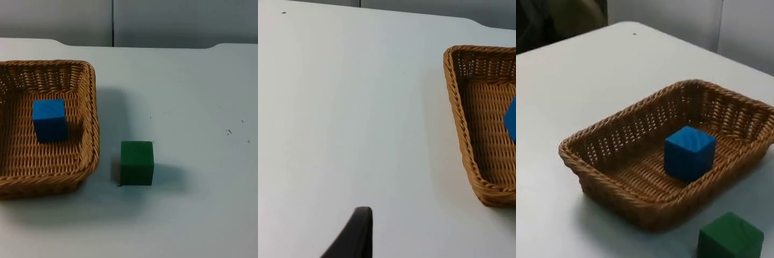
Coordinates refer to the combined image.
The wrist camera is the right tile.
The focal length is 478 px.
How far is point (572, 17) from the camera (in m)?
2.292
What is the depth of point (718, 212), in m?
0.619
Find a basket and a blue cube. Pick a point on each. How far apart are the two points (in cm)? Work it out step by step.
Basket: at (608, 182), depth ≈ 56.4 cm
Blue cube: at (688, 152), depth ≈ 61.6 cm
Gap across the image ≈ 11.1 cm
Depth gap = 61.6 - 56.4 = 5.2 cm
Distance = √(gap across the image² + depth gap²) = √(11.1² + 5.2²) = 12.3 cm
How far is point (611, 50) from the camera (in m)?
1.031
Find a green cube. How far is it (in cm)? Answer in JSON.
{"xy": [730, 245], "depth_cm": 50.2}
